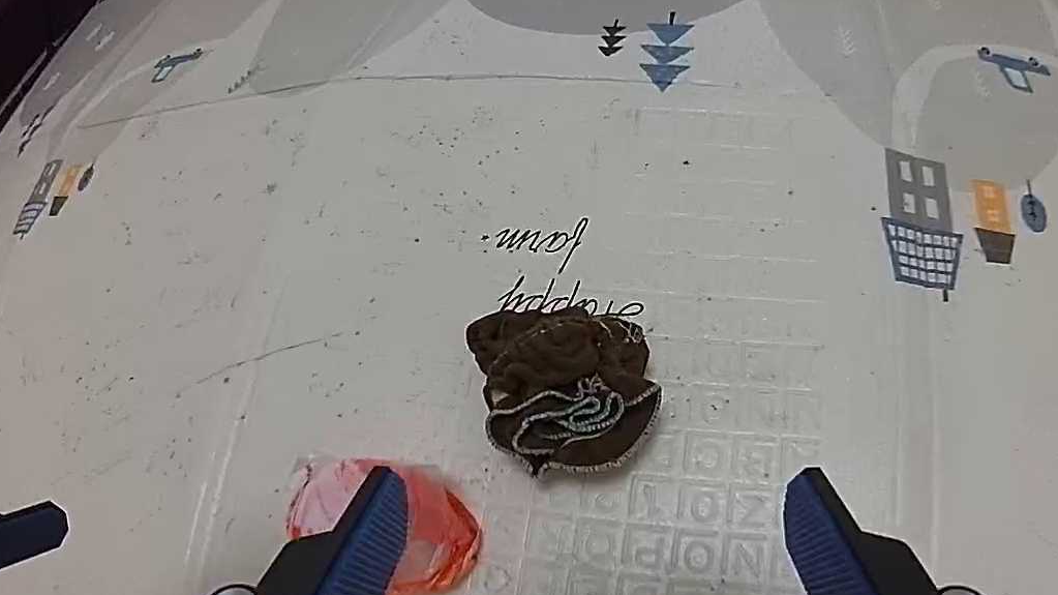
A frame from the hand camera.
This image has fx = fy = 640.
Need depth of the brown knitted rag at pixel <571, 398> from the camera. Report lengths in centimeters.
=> 28.5
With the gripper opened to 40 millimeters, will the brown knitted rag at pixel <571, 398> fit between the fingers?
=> no
